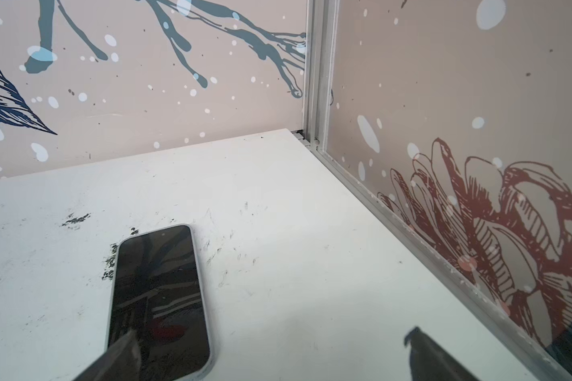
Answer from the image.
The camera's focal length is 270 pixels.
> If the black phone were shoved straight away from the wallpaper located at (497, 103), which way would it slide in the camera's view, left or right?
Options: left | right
left
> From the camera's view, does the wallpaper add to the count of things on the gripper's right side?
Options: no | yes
yes
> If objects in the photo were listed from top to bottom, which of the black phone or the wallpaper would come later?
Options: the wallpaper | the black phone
the black phone
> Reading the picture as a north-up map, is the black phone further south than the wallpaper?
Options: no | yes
yes
